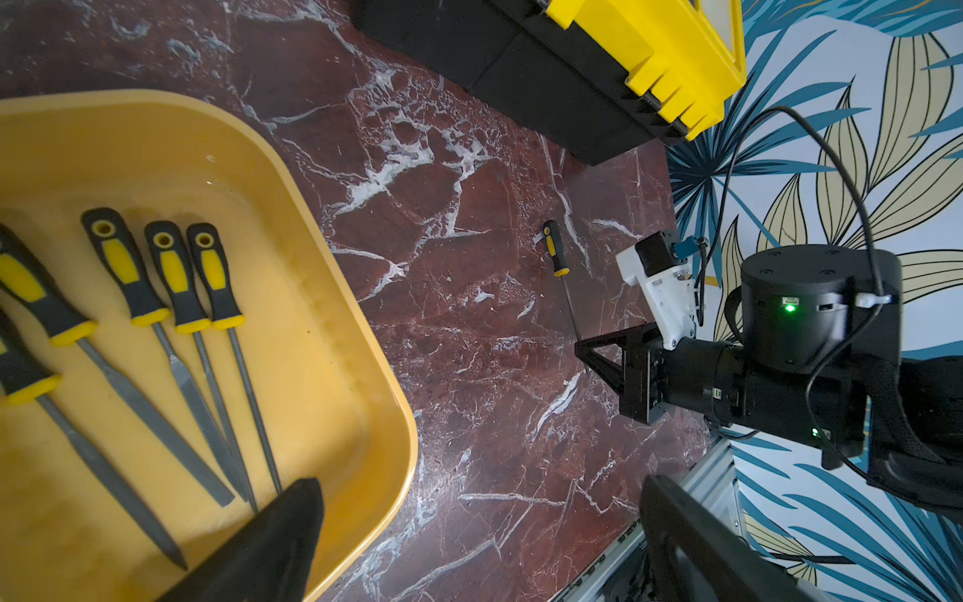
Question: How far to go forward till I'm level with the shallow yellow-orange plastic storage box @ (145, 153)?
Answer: Approximately 5.3 in.

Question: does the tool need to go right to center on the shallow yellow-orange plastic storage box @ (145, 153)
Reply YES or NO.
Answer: NO

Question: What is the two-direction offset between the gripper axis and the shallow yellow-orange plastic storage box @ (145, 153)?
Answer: Left 7.2 in and up 2.8 in.

